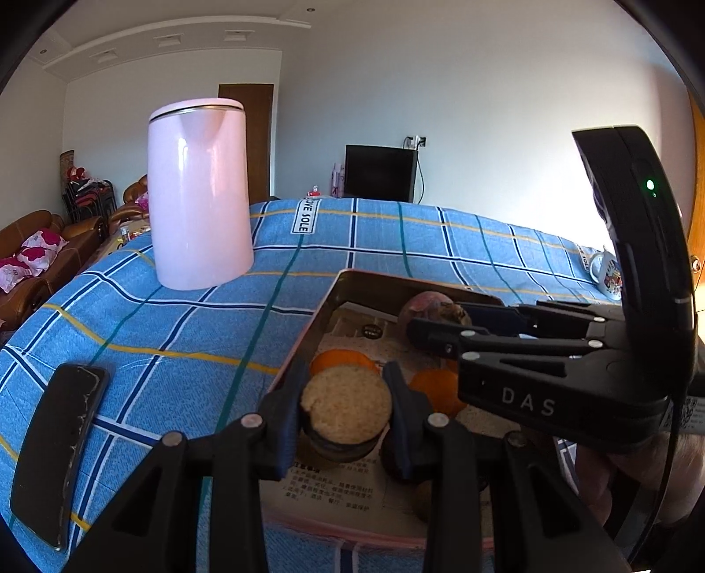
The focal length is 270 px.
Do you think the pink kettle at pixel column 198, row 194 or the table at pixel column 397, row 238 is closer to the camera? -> pink kettle
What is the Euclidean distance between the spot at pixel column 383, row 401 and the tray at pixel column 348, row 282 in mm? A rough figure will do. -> 152
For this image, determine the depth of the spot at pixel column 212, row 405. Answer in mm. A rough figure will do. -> 149
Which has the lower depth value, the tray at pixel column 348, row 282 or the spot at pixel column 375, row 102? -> tray at pixel column 348, row 282
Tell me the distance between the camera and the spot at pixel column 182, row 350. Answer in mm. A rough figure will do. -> 186
